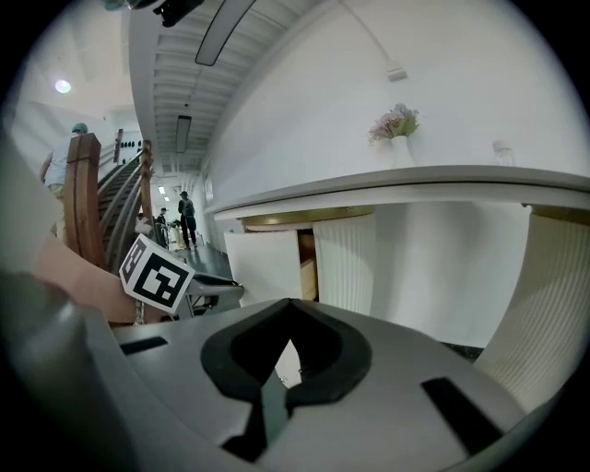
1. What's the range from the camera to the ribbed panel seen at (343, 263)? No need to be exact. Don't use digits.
Two hundred sixty-eight millimetres.
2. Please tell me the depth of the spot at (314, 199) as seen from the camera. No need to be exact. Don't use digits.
One hundred forty-seven millimetres.
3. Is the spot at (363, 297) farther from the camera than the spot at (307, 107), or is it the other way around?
The spot at (307, 107).
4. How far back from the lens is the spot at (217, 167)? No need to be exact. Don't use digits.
Two thousand one hundred eighty-six millimetres.
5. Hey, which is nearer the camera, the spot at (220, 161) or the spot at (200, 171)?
The spot at (220, 161).
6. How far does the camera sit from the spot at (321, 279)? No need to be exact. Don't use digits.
Two hundred sixty-nine millimetres.
